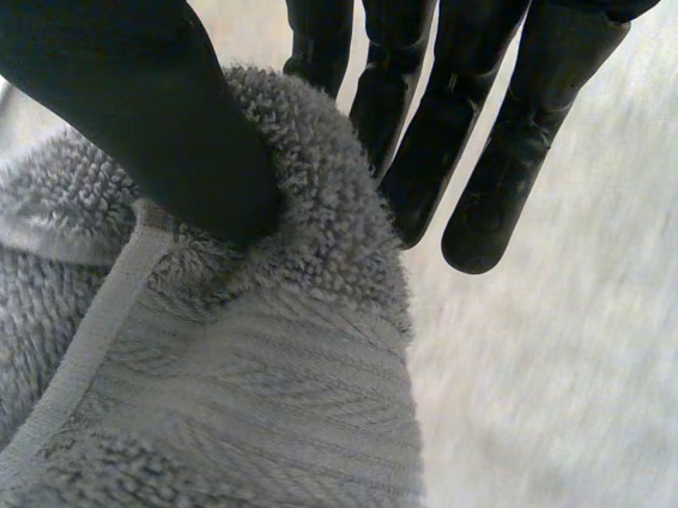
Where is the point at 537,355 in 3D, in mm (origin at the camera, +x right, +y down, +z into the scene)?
(209, 107, 500)

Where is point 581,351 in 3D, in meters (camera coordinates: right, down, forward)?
(0.250, 0.101, 0.487)

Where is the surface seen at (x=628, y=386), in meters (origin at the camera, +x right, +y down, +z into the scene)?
(0.289, 0.132, 0.471)

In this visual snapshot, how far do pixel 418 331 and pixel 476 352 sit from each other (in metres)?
0.066

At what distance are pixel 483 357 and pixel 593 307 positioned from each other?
123 mm

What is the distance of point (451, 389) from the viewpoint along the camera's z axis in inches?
20.62

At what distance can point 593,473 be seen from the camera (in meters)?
0.474

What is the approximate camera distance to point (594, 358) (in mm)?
483

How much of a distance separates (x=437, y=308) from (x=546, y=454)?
18.6cm

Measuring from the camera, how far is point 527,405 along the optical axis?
1.635 ft

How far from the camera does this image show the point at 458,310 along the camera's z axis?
529mm

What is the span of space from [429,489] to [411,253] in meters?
0.265

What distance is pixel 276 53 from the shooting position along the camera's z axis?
2.060 feet

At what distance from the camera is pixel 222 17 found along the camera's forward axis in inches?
25.97

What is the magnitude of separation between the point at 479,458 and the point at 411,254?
234 mm

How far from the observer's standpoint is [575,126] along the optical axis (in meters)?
0.507

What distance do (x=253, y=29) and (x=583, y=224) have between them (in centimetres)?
48.6

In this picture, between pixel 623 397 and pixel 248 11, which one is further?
pixel 248 11

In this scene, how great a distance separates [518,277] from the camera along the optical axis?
512 millimetres
